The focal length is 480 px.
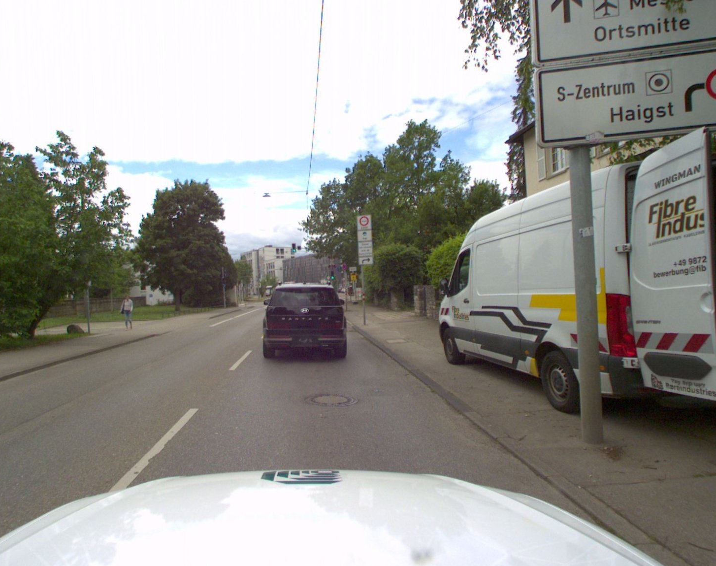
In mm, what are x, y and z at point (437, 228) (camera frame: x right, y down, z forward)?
(5417, -3861, 35663)

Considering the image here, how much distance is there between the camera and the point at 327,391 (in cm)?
720

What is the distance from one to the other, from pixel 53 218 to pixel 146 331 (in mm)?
6544

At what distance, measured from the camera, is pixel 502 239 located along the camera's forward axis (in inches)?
276

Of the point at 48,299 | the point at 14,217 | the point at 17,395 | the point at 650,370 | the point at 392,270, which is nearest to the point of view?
the point at 650,370

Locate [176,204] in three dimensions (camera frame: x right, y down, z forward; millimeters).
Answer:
(-15566, -6602, 38910)

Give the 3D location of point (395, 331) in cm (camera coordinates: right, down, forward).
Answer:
(109, 158, 1588)

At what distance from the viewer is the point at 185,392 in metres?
6.76

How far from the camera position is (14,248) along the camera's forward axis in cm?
1290

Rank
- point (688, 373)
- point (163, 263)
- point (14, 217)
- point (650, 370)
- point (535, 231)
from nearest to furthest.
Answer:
point (688, 373)
point (650, 370)
point (535, 231)
point (14, 217)
point (163, 263)

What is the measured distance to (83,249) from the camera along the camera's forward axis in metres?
17.7

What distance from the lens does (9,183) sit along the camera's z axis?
12.9m

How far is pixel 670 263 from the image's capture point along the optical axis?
18.0ft

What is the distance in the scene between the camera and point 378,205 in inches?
1622

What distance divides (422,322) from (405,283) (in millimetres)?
9579

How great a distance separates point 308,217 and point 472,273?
3621cm

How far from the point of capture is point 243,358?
10.4 metres

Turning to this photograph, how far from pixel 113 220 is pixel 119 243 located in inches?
117

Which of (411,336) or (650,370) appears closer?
(650,370)

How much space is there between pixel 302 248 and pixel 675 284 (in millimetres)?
45032

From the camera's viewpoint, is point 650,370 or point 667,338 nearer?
point 667,338

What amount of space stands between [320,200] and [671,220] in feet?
127

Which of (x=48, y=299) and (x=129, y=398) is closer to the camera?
(x=129, y=398)
